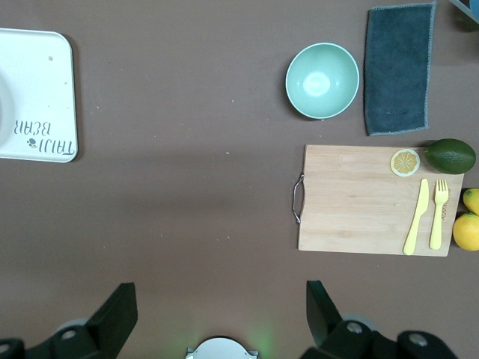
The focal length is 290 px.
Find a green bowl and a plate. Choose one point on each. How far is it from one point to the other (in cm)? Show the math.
Green bowl: pixel (323, 72), depth ≈ 56.4 cm
Plate: pixel (37, 86), depth ≈ 60.6 cm
Gap across the image ≈ 59.1 cm
Depth gap = 60.6 − 56.4 = 4.2 cm
Distance = √(gap across the image² + depth gap²) = √(59.1² + 4.2²) = 59.2 cm
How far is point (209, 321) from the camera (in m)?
0.72
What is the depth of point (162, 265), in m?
0.69
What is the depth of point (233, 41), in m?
0.57
